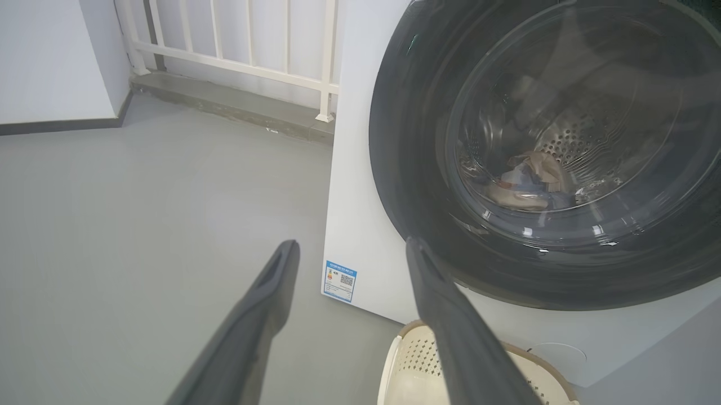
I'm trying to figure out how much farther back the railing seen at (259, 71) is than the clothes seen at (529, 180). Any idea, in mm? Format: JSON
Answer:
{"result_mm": 686}
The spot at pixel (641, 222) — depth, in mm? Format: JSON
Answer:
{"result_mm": 318}
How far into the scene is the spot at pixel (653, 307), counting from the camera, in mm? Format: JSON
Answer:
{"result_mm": 356}
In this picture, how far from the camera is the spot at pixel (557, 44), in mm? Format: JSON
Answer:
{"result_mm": 272}
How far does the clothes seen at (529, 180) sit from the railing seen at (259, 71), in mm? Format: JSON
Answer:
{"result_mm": 1077}
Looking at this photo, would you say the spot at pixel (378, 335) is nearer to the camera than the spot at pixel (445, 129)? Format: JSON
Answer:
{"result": false}
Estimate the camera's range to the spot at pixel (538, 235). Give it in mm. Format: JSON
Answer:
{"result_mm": 385}
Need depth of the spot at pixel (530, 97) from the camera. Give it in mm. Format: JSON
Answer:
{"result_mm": 331}
